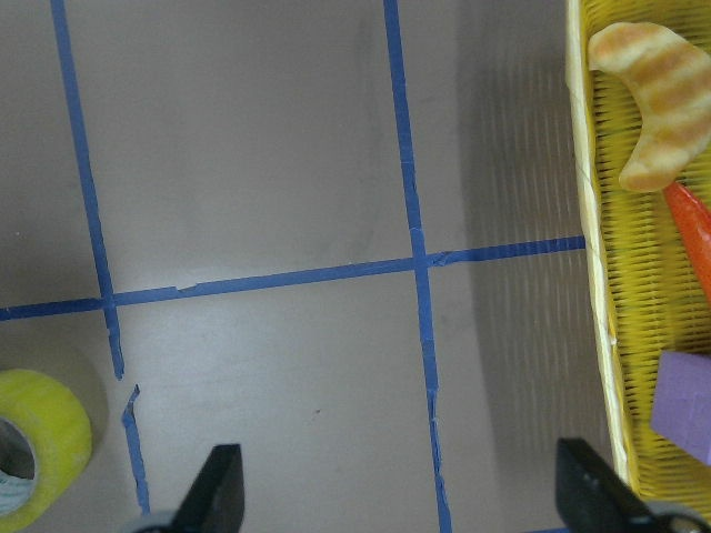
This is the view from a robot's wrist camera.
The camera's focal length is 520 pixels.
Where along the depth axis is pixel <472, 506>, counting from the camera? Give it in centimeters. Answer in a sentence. Along the camera's viewing axis, pixel <472, 506> is 41.4cm out.
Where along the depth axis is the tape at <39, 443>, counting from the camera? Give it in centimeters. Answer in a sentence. The z-distance from the camera to the tape at <39, 443> is 36.1cm.
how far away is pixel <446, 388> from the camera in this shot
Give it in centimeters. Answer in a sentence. In camera coordinates, pixel <446, 388> has a depth of 40.2cm.
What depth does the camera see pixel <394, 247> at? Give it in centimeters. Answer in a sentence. The estimated depth of pixel <394, 247> from the camera is 38.9cm.
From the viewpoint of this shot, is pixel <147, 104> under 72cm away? yes
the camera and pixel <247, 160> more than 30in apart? no
